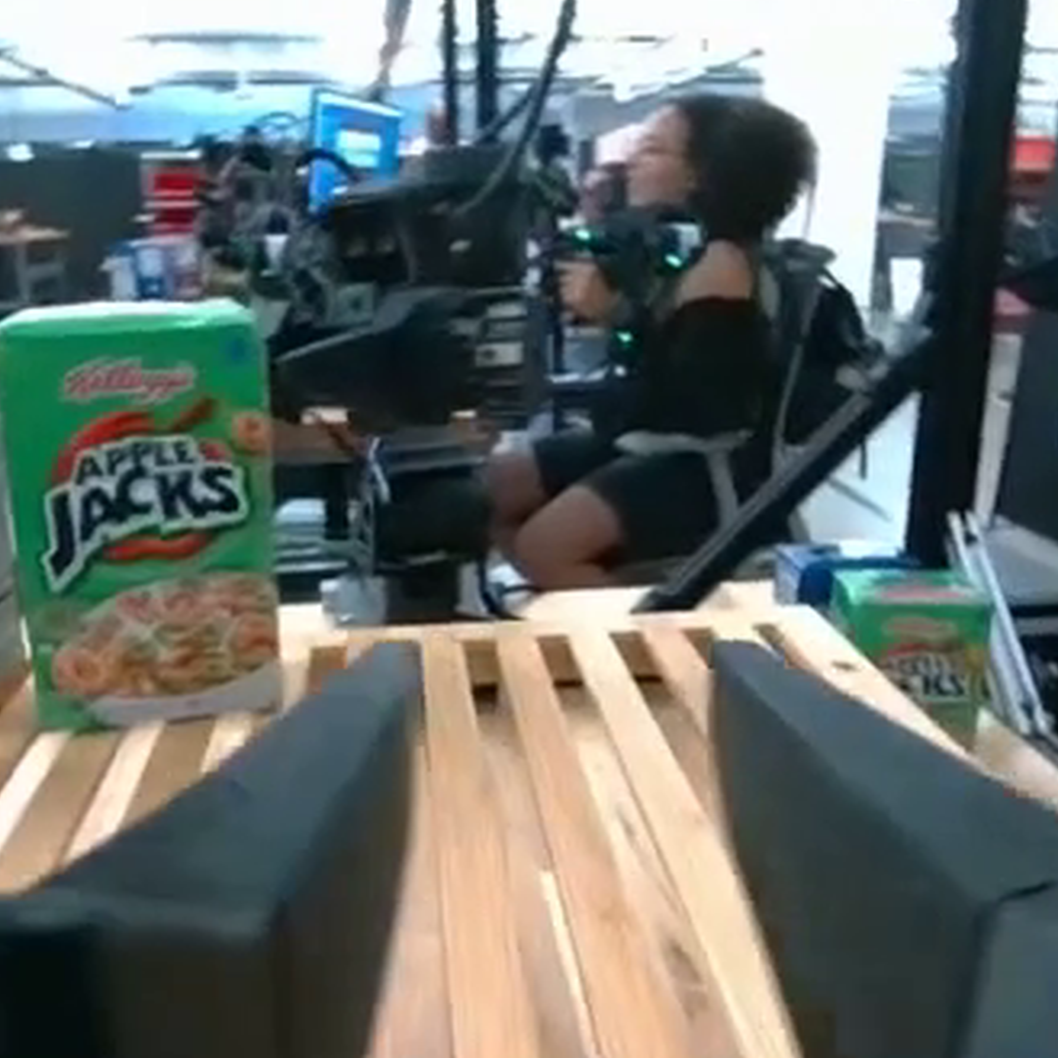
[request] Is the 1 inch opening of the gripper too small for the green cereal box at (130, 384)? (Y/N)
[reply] Y
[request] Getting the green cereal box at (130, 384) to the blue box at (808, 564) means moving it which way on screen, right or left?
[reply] right
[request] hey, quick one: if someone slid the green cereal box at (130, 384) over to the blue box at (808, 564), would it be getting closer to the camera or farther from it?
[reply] farther
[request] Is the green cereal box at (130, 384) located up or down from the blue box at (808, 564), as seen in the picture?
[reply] up
